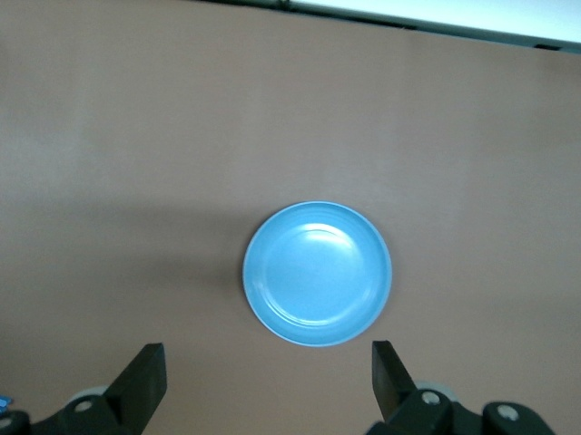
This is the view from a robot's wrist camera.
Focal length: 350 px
In this image, is the blue plate located at x=316, y=272 narrower than 0.13m? Reply YES or NO.
NO
How far into the scene is the blue plate located at x=316, y=272, counting from the camera?
0.488m, roughly.
